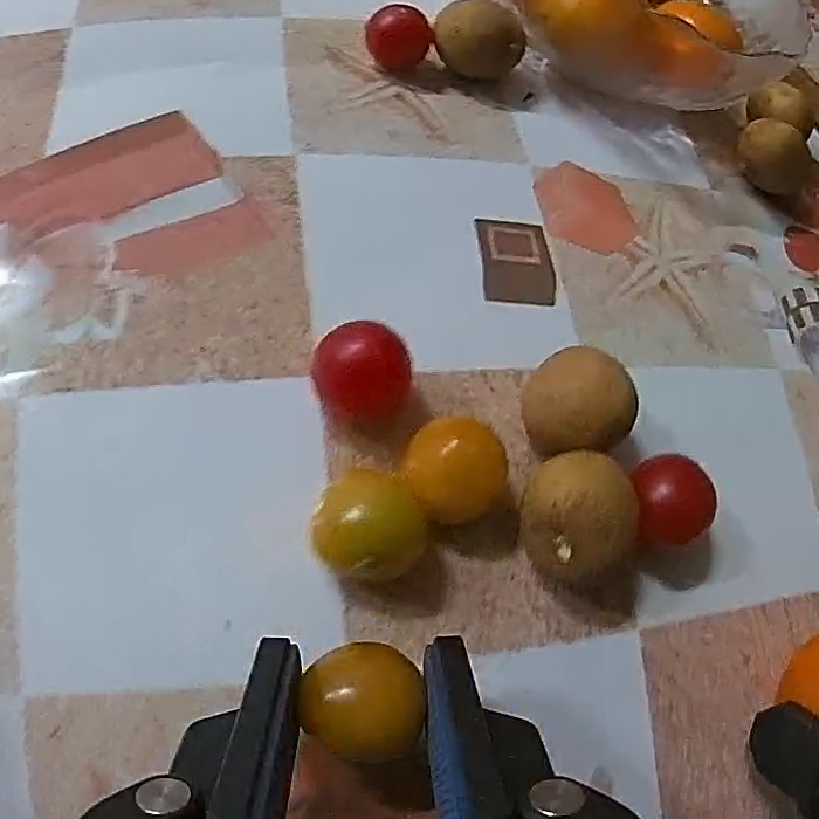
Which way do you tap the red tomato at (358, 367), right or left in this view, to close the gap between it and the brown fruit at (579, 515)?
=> right
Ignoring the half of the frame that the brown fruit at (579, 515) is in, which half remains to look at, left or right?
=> left
